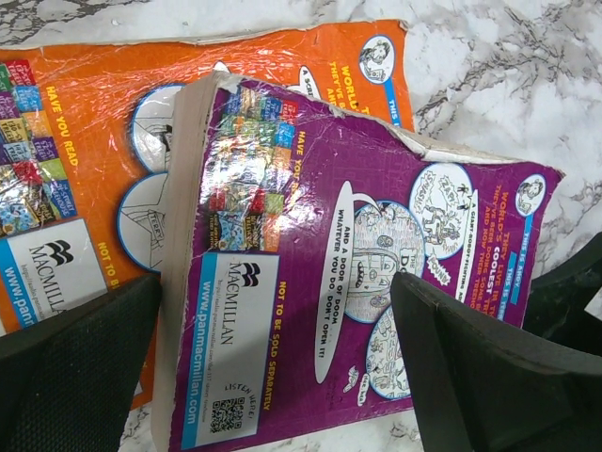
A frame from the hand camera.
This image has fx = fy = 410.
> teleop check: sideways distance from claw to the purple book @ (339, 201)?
right 2.4 centimeters
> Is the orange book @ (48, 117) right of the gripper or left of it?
left
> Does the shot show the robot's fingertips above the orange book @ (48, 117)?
no
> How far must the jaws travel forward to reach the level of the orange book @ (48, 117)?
roughly 3.2 centimeters
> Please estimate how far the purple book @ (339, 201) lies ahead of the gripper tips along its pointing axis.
roughly 2.5 centimeters
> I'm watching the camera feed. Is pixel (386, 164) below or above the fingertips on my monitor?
above
